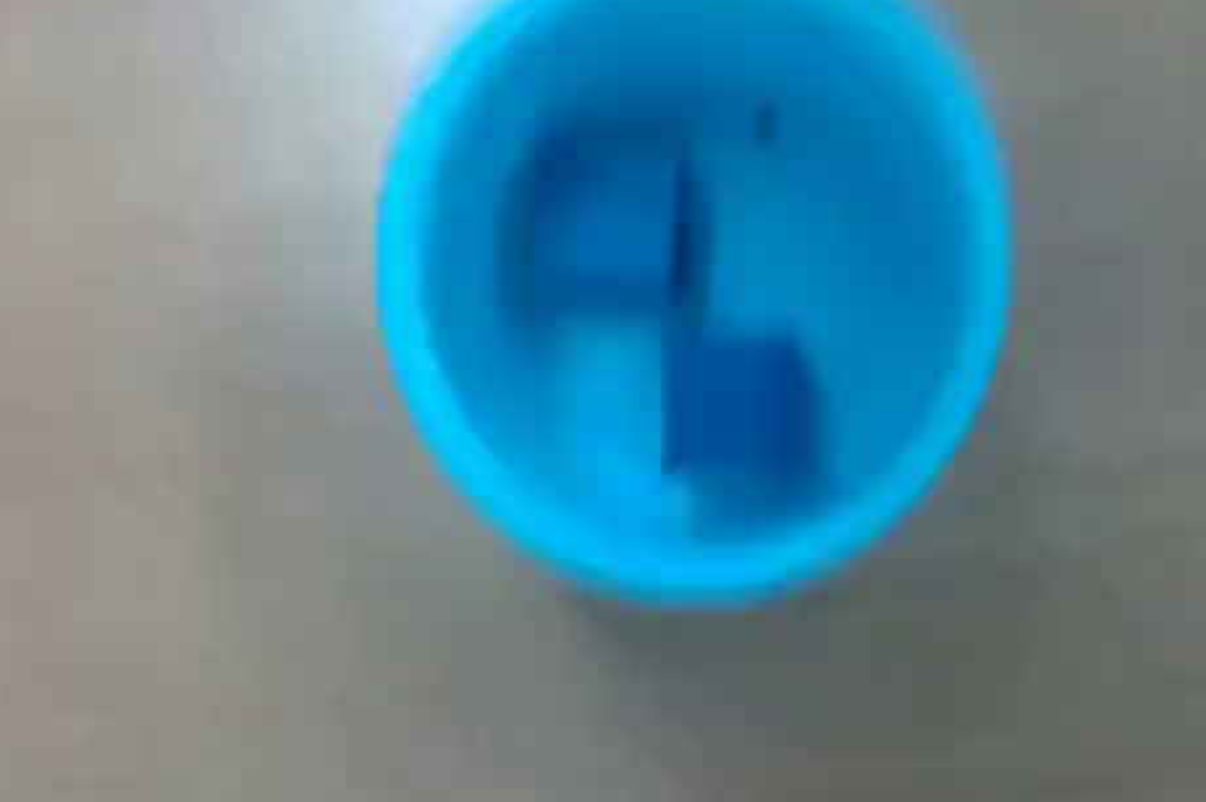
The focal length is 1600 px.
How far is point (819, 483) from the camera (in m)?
0.31
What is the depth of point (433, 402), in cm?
25.8
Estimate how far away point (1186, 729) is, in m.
0.34
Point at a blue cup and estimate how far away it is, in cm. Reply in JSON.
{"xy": [814, 95], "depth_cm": 28.8}
